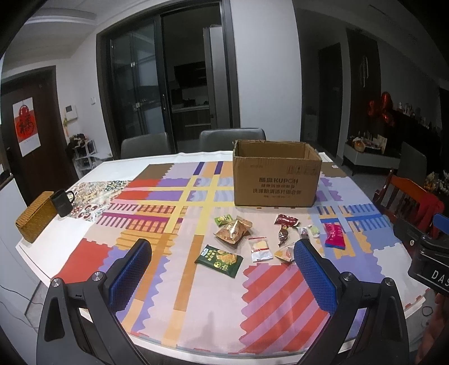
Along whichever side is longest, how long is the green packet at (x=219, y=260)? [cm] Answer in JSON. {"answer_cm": 8.6}
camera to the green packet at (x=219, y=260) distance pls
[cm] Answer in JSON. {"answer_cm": 33.5}
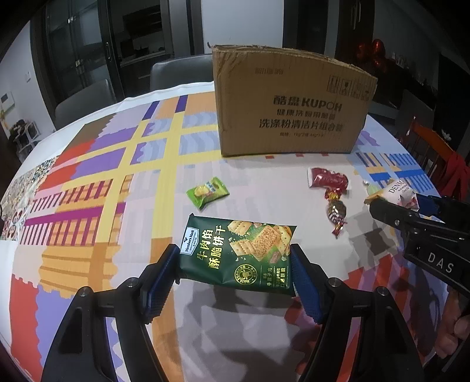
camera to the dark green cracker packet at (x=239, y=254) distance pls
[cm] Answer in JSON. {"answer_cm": 11.0}
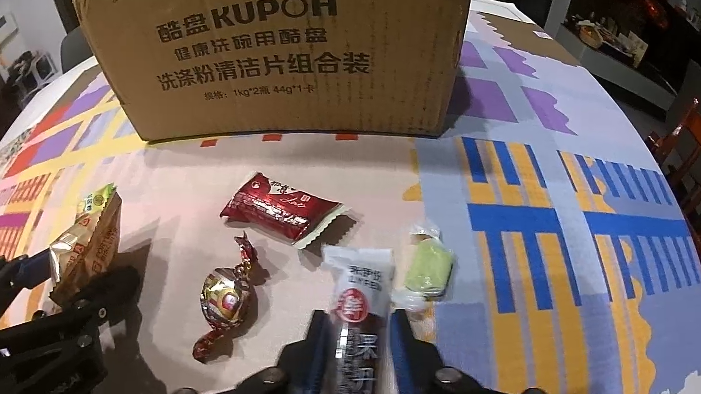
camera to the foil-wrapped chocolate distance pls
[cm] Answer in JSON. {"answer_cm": 11.7}
